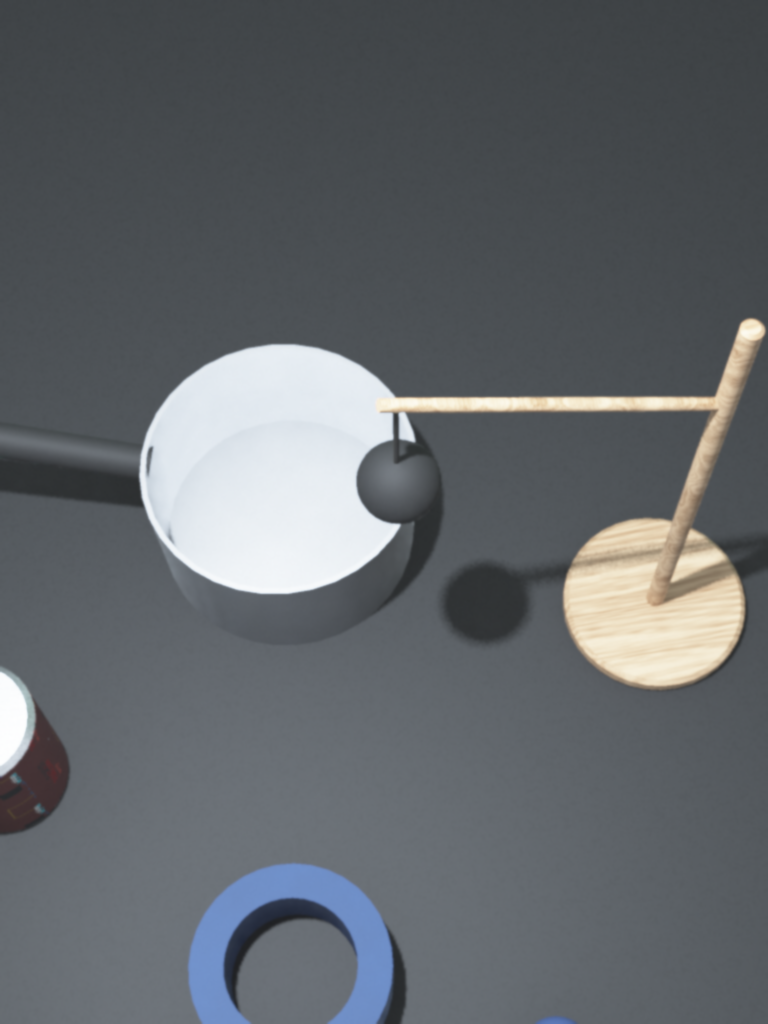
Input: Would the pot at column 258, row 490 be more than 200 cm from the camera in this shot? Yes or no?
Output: No.
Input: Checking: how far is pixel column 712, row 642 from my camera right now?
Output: 104.1 cm.
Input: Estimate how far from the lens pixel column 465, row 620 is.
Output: 106.4 cm.
